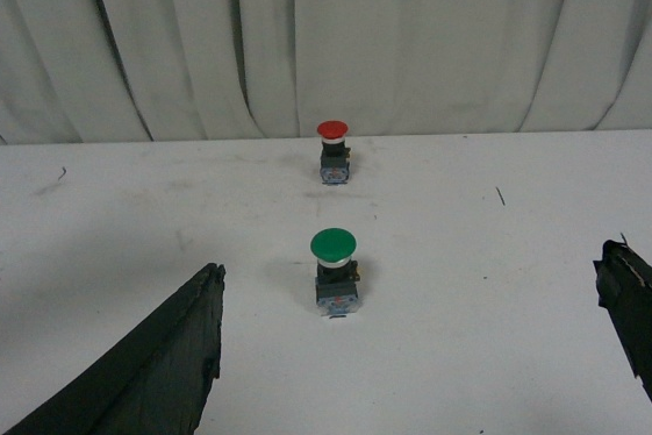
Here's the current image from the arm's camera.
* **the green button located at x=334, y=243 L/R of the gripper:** left
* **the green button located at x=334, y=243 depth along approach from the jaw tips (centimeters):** 22.3
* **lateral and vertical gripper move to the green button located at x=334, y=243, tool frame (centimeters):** left 2.7, then down 18.2
